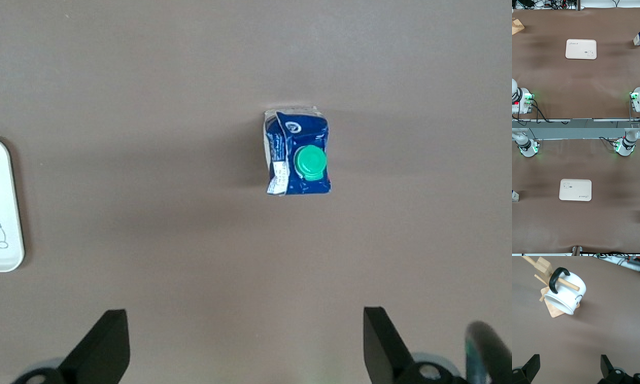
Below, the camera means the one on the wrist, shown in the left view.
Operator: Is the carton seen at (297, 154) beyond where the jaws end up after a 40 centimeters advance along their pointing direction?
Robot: no
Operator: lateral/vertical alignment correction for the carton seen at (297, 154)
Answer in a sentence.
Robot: For a straight-on approach to the carton seen at (297, 154), shift the end effector 3.8 centimeters right and 4.6 centimeters up.
